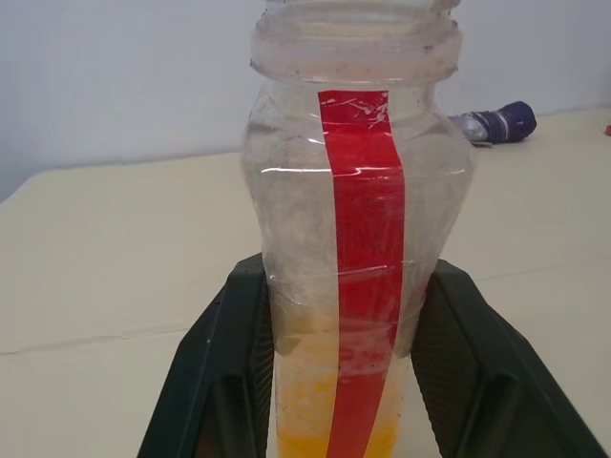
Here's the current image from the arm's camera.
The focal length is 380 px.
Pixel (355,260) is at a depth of 66 mm.
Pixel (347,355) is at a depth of 75 mm.
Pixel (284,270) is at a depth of 71 mm.
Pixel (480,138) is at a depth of 534 mm.
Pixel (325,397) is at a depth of 81 mm.
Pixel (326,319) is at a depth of 72 mm.
